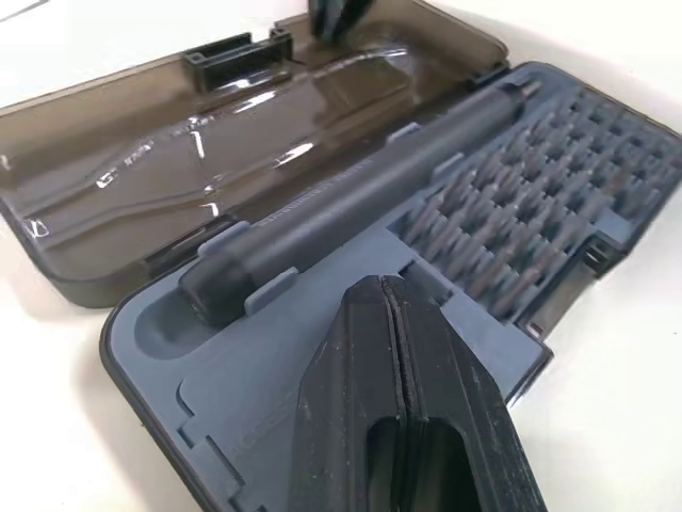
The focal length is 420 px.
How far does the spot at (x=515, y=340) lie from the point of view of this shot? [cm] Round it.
The camera is 12 cm from the spot at (x=515, y=340).
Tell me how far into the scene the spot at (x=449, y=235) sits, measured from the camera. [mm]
Depth: 135 mm.
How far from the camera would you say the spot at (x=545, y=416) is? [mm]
Close to 101 mm.
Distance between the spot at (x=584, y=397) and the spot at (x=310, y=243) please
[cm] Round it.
I get 8 cm.
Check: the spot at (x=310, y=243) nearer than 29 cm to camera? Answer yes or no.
yes
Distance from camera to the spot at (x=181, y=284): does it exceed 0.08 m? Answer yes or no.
yes
